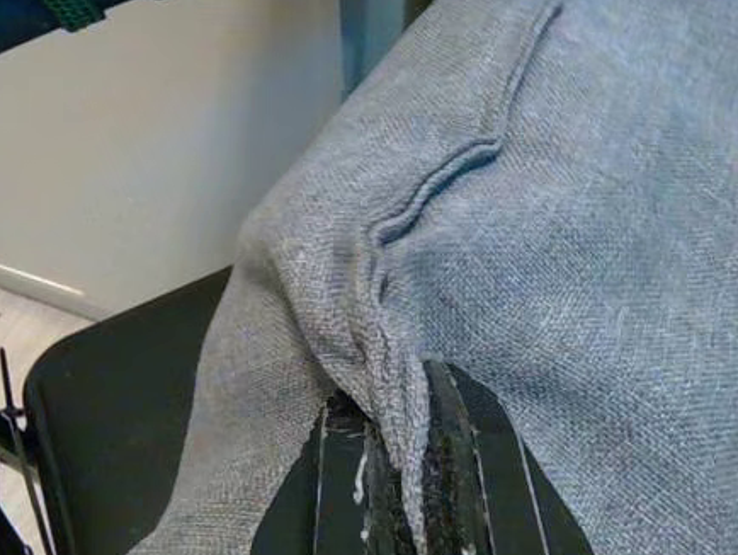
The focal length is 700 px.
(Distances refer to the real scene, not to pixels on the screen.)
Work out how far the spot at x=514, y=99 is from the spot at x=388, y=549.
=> 4.1 in
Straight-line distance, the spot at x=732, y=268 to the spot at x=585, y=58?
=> 2.2 in
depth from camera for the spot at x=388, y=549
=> 2.9 in
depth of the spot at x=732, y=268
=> 5.8 in
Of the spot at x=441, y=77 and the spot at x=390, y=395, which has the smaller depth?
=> The spot at x=390, y=395
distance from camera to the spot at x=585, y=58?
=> 6.5 in
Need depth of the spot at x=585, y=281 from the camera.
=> 5.1 in
